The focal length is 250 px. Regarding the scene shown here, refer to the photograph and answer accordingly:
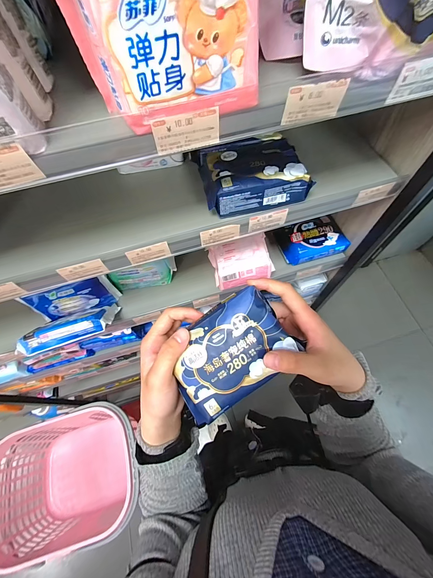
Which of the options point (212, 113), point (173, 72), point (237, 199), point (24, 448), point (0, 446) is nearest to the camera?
point (173, 72)

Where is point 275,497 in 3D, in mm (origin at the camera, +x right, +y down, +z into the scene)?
(64, 228, 277)

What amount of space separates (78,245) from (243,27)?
1.441ft

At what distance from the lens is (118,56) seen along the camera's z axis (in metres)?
0.160

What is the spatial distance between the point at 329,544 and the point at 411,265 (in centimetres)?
185.2

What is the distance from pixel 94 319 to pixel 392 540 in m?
0.428

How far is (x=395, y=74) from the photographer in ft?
0.717

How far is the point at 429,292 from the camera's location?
62.95 inches

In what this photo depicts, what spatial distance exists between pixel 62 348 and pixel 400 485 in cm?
62.1

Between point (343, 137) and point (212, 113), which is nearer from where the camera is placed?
point (212, 113)

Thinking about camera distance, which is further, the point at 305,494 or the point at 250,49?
the point at 305,494

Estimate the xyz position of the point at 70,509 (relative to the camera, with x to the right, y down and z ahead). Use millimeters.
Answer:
(-442, 666, 765)

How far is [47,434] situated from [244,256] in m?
0.836

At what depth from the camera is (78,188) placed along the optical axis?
45.6 cm

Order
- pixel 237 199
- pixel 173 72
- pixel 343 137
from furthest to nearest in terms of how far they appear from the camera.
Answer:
pixel 343 137 > pixel 237 199 > pixel 173 72

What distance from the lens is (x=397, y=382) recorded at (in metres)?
1.325

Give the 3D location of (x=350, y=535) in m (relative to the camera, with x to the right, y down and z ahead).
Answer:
(0.113, 0.208, 0.213)

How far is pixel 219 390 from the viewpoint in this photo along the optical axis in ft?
0.834

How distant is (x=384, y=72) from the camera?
215 mm

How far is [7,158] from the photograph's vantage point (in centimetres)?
19.1

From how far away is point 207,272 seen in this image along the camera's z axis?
562mm

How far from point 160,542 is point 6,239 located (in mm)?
454

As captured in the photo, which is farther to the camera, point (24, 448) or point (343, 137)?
point (24, 448)
